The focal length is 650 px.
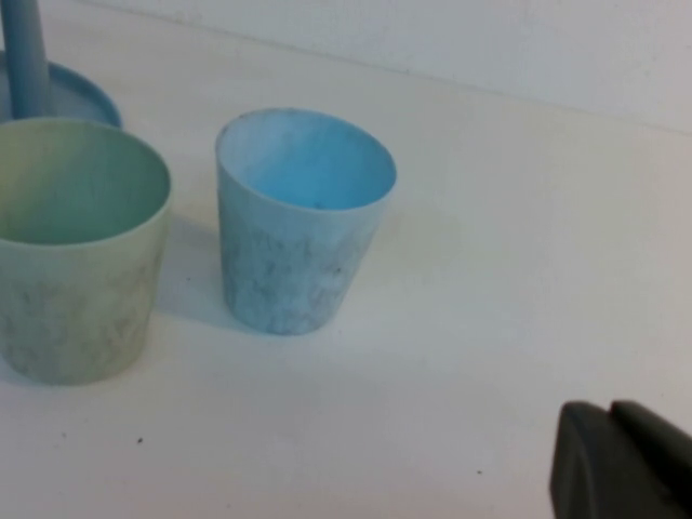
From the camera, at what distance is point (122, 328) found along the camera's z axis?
0.26 m

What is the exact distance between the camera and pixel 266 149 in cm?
30.8

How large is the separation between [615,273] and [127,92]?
1.156ft

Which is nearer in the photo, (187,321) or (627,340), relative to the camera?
(187,321)

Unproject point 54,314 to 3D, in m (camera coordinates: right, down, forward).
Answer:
(-0.104, 0.015, 0.237)

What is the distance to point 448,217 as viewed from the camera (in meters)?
0.43

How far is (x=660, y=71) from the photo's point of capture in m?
0.58

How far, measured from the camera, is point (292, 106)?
49.6 cm

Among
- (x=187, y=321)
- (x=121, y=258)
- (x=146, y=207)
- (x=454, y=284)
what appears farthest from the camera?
(x=454, y=284)

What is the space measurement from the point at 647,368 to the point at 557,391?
6.7 centimetres

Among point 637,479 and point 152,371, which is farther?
point 152,371

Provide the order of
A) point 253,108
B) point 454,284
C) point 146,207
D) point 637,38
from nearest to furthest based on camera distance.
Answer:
point 146,207 < point 454,284 < point 253,108 < point 637,38

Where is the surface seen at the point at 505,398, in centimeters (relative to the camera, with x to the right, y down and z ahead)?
(8.1, 6.2, 32.8)

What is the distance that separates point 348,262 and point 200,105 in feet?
0.78

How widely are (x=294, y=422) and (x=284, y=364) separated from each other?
0.03 meters

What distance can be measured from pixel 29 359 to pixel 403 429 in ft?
0.53

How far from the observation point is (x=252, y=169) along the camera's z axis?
12.02 inches

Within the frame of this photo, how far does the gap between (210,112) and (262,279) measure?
21.7 centimetres

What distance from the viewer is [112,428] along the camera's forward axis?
0.27 m

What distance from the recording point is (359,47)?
1.866ft

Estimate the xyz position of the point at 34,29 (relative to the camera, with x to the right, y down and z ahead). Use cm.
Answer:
(-17.5, -13.8, 37.3)

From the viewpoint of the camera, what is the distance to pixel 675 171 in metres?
0.56

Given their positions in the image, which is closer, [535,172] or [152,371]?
[152,371]
